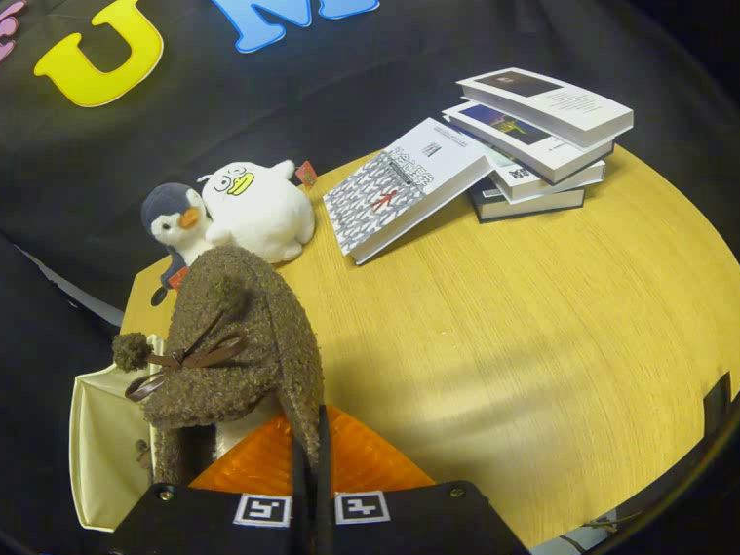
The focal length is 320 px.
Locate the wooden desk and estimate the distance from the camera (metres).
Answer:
[557, 333], 0.311 metres

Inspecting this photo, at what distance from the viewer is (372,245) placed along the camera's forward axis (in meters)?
0.441

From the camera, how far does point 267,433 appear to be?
0.111 m

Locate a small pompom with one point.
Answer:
(130, 350)

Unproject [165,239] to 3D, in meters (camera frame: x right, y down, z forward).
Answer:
(-0.304, -0.069, 0.407)

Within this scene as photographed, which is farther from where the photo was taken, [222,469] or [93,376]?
[93,376]

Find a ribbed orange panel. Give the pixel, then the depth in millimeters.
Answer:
[360, 457], 98 millimeters

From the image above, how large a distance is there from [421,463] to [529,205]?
383 millimetres

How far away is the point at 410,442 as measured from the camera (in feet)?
0.973

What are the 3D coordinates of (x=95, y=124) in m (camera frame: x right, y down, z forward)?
(-0.609, -0.430, 0.449)

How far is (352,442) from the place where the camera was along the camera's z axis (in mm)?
109

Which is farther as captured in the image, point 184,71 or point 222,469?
point 184,71

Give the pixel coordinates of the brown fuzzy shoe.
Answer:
(238, 350)

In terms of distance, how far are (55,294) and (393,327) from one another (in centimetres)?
102.4

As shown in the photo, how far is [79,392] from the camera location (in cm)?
25.9

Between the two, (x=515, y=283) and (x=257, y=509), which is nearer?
(x=257, y=509)

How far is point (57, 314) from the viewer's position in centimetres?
61.9

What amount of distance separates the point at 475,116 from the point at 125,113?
2.370 feet

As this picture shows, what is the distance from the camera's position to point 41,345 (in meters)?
0.529

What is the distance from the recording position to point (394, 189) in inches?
17.62

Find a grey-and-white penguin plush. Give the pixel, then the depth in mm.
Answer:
(175, 218), 394 mm

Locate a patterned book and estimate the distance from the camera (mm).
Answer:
(405, 189), 432 mm

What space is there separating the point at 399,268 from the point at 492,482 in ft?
1.068
